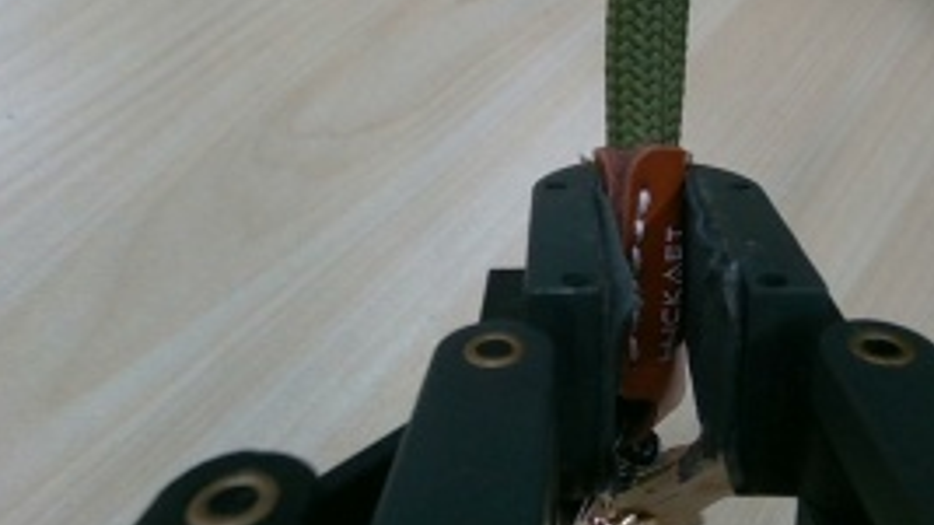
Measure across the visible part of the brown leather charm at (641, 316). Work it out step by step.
Real span ≈ 3.7 cm
Edge pixels: (641, 148), (641, 432)
Span in the image = 432 − 148 = 284 px
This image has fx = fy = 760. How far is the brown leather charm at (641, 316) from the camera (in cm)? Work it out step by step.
Distance = focal length × real span / span in the image = 760 × 3.7 / 284 = 9.9 cm
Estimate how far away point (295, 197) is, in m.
0.204
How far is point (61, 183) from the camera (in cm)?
19.8
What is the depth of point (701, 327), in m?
0.088
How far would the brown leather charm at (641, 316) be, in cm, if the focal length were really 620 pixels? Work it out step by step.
Distance = focal length × real span / span in the image = 620 × 3.7 / 284 = 8.1 cm
